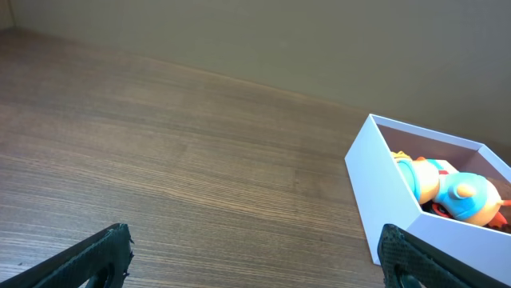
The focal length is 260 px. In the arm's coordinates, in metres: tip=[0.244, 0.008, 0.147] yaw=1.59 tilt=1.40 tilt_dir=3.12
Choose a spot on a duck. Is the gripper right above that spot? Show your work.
Duck: pixel (458, 192)
Spot straight below the gripper: below the picture
Gap right in the picture ~ 0.236 m
Gap up in the picture ~ 0.133 m
Picture right, in the arm's axes = (cos(yaw), sin(yaw)) = (cos(1.59), sin(1.59)) = (-0.019, 1.000)
Picture up, in the arm's axes = (-sin(yaw), cos(yaw)) = (-1.000, -0.019)
Move = gap right * picture right + gap up * picture up = 0.236 * (-0.019, 1.000) + 0.133 * (-1.000, -0.019) = (-0.137, 0.233) m
New position = tip + move = (0.244, 0.008) + (-0.137, 0.233) = (0.107, 0.241) m
Distance to move = sqrt((-0.137)**2 + 0.233**2) = 0.270 m
Lined up (within 0.02 m)? 0.270 >= 0.02, so no
